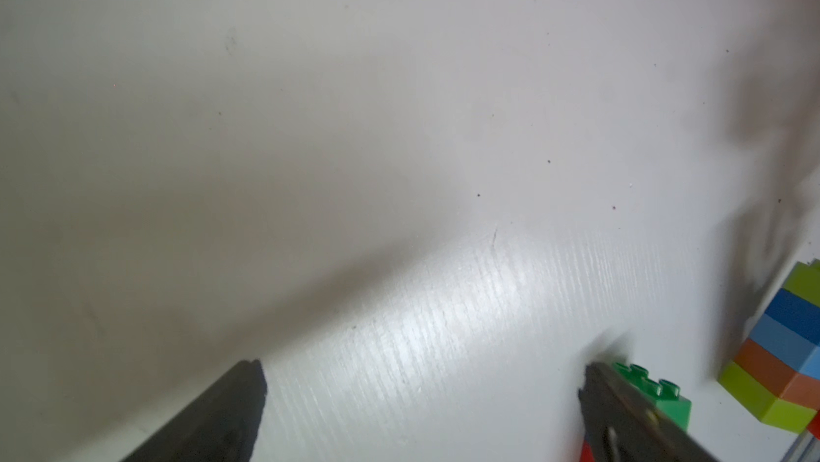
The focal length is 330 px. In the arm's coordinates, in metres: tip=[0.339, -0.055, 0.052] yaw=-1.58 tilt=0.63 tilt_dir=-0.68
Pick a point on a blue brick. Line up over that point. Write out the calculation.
Blue brick: pixel (792, 309)
Going straight down, the gripper lands at: (381, 327)
Gap right in the picture: about 0.279 m
Gap up in the picture: about -0.023 m, after correcting for the viewing angle (in raw pixels, the point is above the landing spot)
Picture right, in the arm's axes = (cos(yaw), sin(yaw)) = (cos(-1.58), sin(-1.58)) = (-0.009, -1.000)
Picture up, in the arm's axes = (-sin(yaw), cos(yaw)) = (1.000, -0.009)
Move = gap right * picture right + gap up * picture up = 0.279 * (-0.009, -1.000) + (-0.023) * (1.000, -0.009) = (-0.026, -0.279) m
Target = tip + move = (0.339, -0.055) + (-0.026, -0.279) = (0.313, -0.334) m
Length of the move = sqrt((-0.026)^2 + (-0.279)^2) = 0.280 m
Lined up before moving (within 0.02 m)? 0.280 >= 0.02, so no
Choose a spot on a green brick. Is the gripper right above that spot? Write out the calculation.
Green brick: pixel (779, 413)
Going straight down, the gripper lands at: (381, 327)
Gap right in the picture: about 0.261 m
Gap up in the picture: about -0.085 m
Picture right, in the arm's axes = (cos(yaw), sin(yaw)) = (cos(-1.58), sin(-1.58)) = (-0.009, -1.000)
Picture up, in the arm's axes = (-sin(yaw), cos(yaw)) = (1.000, -0.009)
Move = gap right * picture right + gap up * picture up = 0.261 * (-0.009, -1.000) + (-0.085) * (1.000, -0.009) = (-0.087, -0.260) m
Target = tip + move = (0.339, -0.055) + (-0.087, -0.260) = (0.252, -0.315) m
Length of the move = sqrt((-0.087)^2 + (-0.260)^2) = 0.274 m
Lined up (within 0.02 m)? 0.274 >= 0.02, so no
